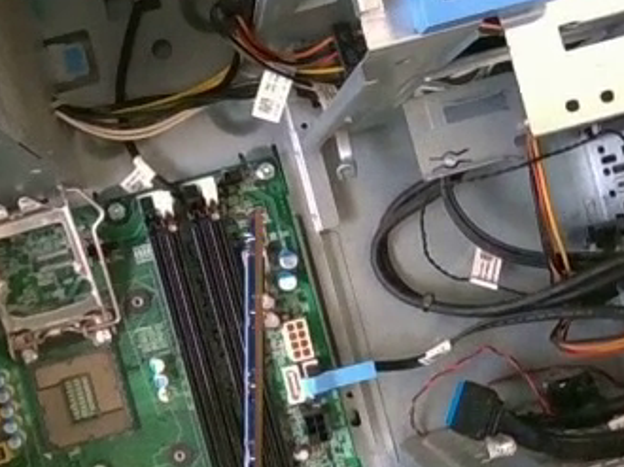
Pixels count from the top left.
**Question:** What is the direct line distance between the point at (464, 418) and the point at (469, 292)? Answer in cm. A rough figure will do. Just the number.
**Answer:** 7

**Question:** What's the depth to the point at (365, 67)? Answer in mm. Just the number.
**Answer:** 226

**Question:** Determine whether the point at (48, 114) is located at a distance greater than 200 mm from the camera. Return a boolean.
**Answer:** True

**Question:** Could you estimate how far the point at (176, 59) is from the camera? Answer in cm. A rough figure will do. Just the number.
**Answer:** 36

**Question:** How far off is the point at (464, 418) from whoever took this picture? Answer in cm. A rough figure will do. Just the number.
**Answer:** 33

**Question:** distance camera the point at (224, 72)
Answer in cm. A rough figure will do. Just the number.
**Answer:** 35

